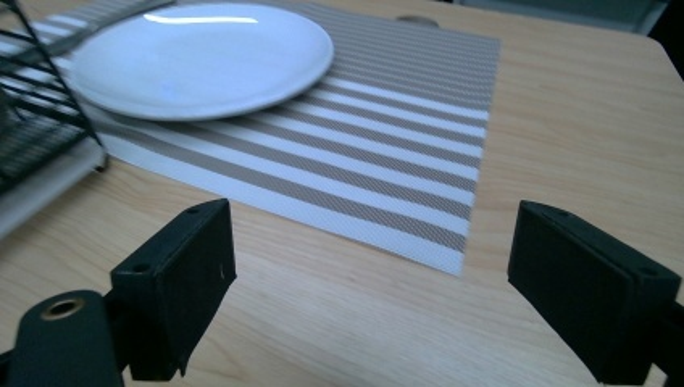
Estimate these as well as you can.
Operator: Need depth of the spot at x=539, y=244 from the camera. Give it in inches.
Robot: 3.2 in.
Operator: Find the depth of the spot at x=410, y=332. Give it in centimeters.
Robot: It's about 15.0 cm away.
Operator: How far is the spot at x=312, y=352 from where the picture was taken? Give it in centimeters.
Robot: Approximately 14.4 cm.
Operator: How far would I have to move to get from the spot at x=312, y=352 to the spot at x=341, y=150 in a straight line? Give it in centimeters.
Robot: It's about 12.7 cm.
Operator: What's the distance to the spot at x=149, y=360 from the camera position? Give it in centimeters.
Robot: It's about 6.3 cm away.
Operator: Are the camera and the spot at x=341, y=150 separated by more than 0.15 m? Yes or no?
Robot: yes
